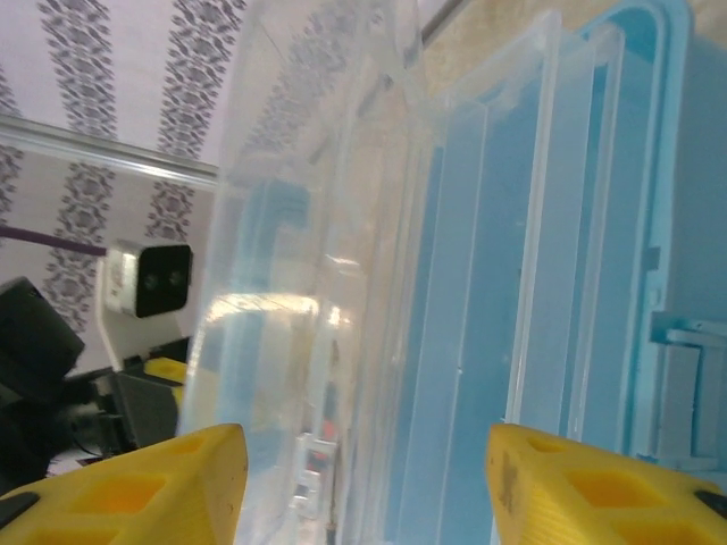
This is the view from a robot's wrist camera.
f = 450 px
**Question:** distance camera the spot at pixel [36, 281]
(Unit: centimeters) Digits only.
**Answer:** 71.1

**Question:** The spot at pixel [11, 374] closer than 60 centimeters to the lens? (yes/no)
**Answer:** Yes

**Question:** How far is the spot at pixel [43, 147] from the spot at pixel [481, 38], in centimeters? Digits only.
**Answer:** 72.6

**Question:** From where this photo was taken, how far away is the spot at pixel [14, 206], in centimeters? Digits only.
**Answer:** 71.3

**Question:** Tell me the distance between the spot at pixel [88, 453] and the spot at pixel [36, 281]. (Unit: centimeters) Digits only.
**Answer:** 58.2

**Question:** How do the spot at pixel [55, 374] and the spot at pixel [43, 147] compare, which is closer to the camera?
**Answer:** spot at pixel [55, 374]

